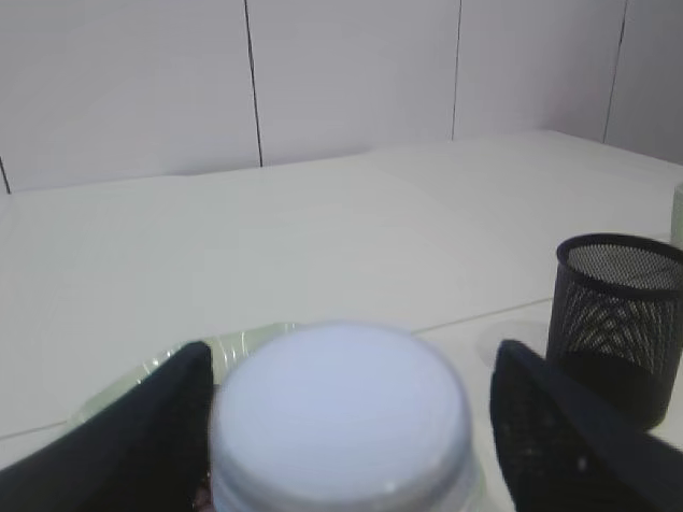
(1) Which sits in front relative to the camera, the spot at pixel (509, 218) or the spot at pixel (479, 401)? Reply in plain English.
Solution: Of the spot at pixel (509, 218) and the spot at pixel (479, 401), the lower depth value goes to the spot at pixel (479, 401).
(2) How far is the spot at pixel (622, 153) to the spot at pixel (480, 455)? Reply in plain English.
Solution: The actual distance between the spot at pixel (622, 153) and the spot at pixel (480, 455) is close to 78.6 cm.
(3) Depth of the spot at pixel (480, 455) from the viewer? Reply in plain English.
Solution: From where the picture was taken, the spot at pixel (480, 455) is about 33.4 cm away.
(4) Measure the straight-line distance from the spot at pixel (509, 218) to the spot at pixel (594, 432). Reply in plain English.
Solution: The real-world distance between the spot at pixel (509, 218) and the spot at pixel (594, 432) is approximately 62.9 cm.
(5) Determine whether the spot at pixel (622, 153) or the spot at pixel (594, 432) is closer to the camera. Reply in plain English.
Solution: Looking at the spot at pixel (622, 153) and the spot at pixel (594, 432), what sits nearer the lens is the spot at pixel (594, 432).
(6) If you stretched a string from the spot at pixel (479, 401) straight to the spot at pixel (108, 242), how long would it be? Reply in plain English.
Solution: Between the spot at pixel (479, 401) and the spot at pixel (108, 242), the distance is 49.2 cm.
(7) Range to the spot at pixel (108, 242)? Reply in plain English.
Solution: The spot at pixel (108, 242) sits 65.8 cm from the camera.
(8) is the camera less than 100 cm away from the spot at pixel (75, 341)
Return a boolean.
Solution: true
